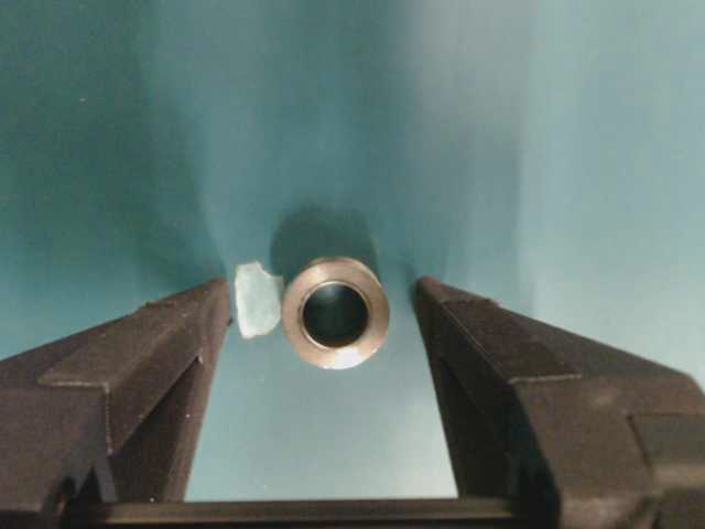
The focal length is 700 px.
What distance separates point x=292, y=30 from the camera?
=> 6.2 in from the camera.
Is it more than 10 in from the camera to point x=538, y=180? (Y/N)
=> N
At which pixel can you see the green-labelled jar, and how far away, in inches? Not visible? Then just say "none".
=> none
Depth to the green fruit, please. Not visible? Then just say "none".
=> none
Quick one: depth of the tape scrap? Not visible? Then just say "none".
=> It's 6.7 in away.
Any small thick grey-tan metal washer in view? (Y/N)
=> Y
